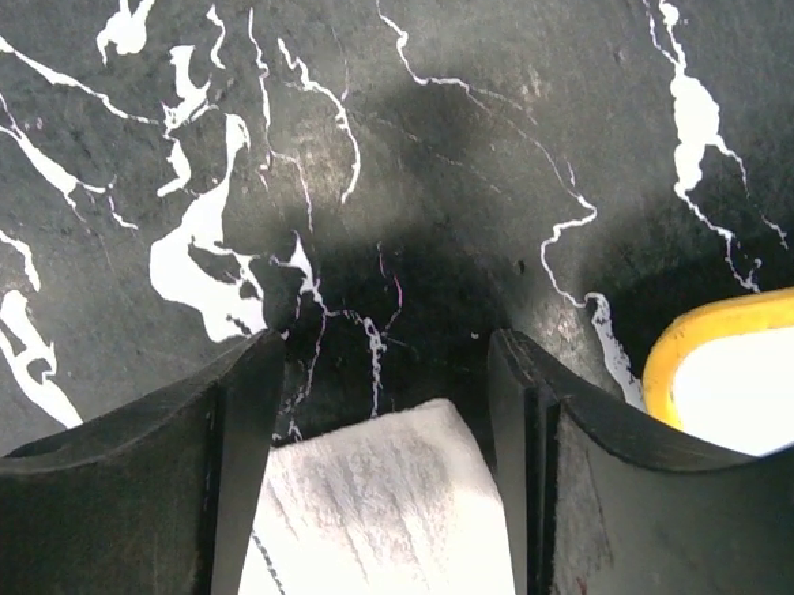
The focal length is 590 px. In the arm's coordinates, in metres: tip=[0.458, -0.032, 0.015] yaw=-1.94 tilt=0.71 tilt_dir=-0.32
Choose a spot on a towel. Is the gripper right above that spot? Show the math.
Towel: at (379, 509)
Spot straight below the gripper: (385, 339)
Gap right in the image ≈ -0.002 m
Gap up in the image ≈ -0.049 m
Image right, in the arm's axes = (cos(yaw), sin(yaw)) = (cos(-1.94), sin(-1.94)) = (-0.361, -0.933)
Image up, in the arm's axes = (-sin(yaw), cos(yaw)) = (0.933, -0.361)
Move = gap right × image right + gap up × image up = -0.002 × (-0.361, -0.933) + (-0.049) × (0.933, -0.361) = (-0.045, 0.020) m
Goal = tip + move = (0.458, -0.032) + (-0.045, 0.020) = (0.413, -0.012) m
Distance to move = √((-0.045)² + 0.020²) = 0.049 m
Lined up (within 0.02 m)? 0.049 ≥ 0.02, so no
